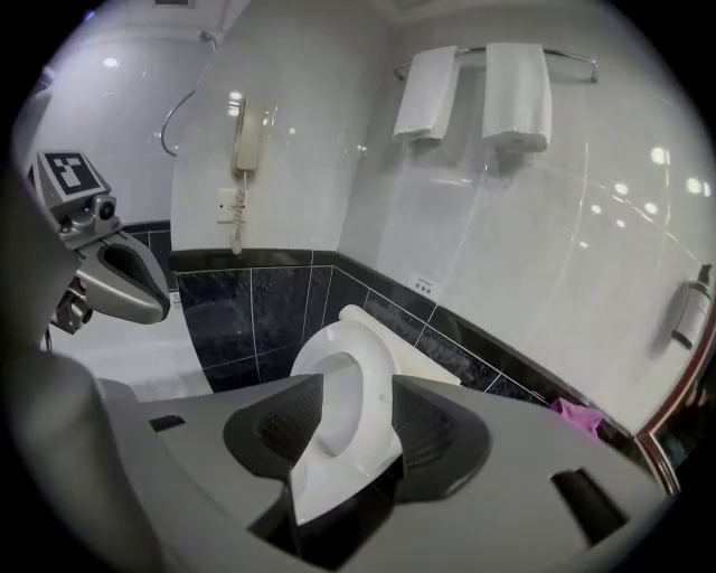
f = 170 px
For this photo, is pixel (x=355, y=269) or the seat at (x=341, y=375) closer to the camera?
seat at (x=341, y=375)
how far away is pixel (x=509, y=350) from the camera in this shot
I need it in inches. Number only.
11.8
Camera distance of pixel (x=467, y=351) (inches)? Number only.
14.8
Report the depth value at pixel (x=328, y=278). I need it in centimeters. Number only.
74.8
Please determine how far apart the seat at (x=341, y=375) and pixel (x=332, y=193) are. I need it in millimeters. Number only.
605
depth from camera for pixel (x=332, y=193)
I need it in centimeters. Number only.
56.7
